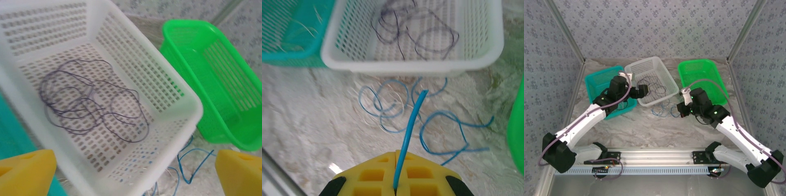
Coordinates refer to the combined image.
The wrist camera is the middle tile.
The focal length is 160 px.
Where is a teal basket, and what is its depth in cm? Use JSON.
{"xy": [290, 59], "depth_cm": 28.0}
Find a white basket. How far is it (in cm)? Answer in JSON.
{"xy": [413, 65], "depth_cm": 21.1}
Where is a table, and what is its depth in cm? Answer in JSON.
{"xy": [311, 122], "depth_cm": 34.5}
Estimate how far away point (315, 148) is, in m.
0.322
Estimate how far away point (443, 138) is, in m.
0.271
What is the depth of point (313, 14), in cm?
46.3
